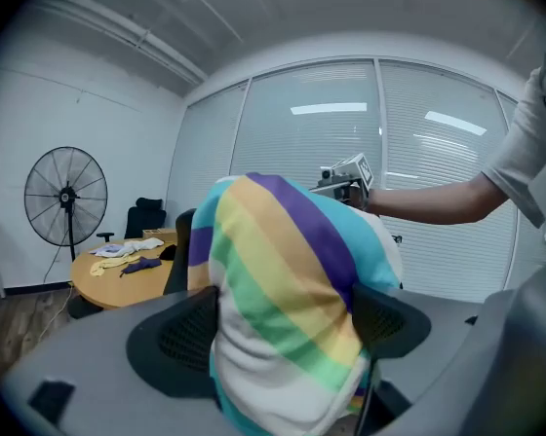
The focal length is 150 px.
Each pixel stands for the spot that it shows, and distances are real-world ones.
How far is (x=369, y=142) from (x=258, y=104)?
0.93 metres

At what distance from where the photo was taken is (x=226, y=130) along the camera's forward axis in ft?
3.95

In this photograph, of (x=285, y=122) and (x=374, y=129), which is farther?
(x=285, y=122)

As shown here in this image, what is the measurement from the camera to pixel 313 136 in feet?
2.79

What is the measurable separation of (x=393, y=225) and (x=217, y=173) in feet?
4.42

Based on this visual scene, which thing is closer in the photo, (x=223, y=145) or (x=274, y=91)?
(x=274, y=91)

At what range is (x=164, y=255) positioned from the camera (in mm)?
843

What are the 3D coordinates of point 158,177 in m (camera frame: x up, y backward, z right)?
(0.509, -1.617, -1.482)

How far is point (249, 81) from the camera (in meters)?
1.10

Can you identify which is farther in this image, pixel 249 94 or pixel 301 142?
pixel 249 94

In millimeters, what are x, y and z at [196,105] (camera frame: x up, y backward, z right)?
(1424, -1498, -1005)

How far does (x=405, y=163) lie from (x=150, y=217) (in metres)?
2.44

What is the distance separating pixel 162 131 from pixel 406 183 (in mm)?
2568

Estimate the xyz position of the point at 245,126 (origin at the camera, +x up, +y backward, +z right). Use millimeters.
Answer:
(768, -1103, -243)

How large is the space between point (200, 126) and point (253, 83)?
743mm

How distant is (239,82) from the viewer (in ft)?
3.79

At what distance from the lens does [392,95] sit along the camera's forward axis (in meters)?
0.59

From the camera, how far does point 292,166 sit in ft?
3.01

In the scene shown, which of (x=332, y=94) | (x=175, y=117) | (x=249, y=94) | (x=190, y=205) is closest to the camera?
(x=332, y=94)

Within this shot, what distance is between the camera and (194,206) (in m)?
1.38

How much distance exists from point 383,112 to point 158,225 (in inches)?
94.73

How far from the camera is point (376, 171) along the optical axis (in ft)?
2.25

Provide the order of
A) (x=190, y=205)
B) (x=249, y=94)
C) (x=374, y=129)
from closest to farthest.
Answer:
(x=374, y=129) < (x=249, y=94) < (x=190, y=205)
